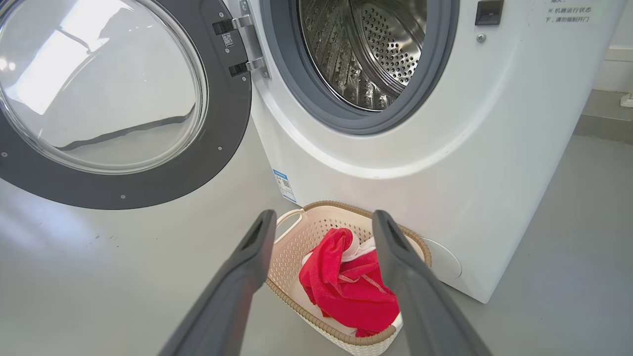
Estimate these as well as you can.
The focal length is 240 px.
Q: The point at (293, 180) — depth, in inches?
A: 27.6 inches.
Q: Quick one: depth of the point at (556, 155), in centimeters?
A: About 24.5 centimeters from the camera.
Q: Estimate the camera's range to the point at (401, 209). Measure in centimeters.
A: It's 45.8 centimeters away.
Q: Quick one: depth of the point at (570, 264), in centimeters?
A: Approximately 50.1 centimeters.
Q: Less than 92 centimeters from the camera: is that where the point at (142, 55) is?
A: yes
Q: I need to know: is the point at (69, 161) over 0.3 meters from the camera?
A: yes
